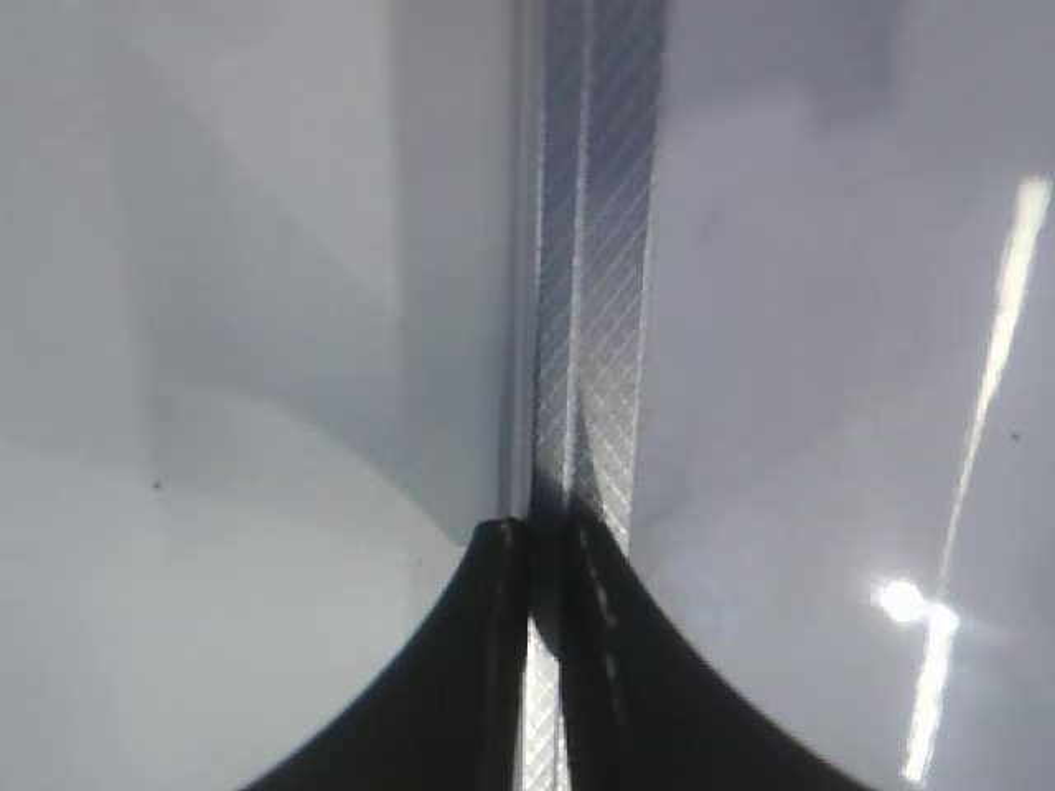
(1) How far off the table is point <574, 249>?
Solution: 0.00 m
